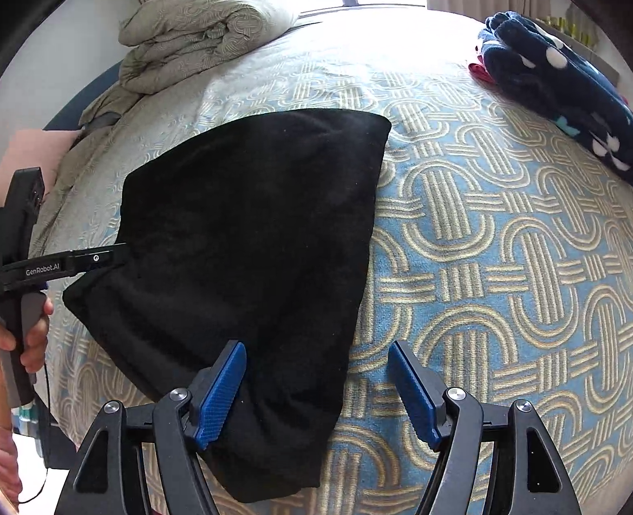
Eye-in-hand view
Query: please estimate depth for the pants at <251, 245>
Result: 14.6 centimetres
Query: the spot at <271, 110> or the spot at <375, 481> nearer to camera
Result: the spot at <375, 481>
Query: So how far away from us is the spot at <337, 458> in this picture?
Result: 9.6 centimetres
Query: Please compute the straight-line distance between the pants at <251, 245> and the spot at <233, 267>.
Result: 1.7 centimetres
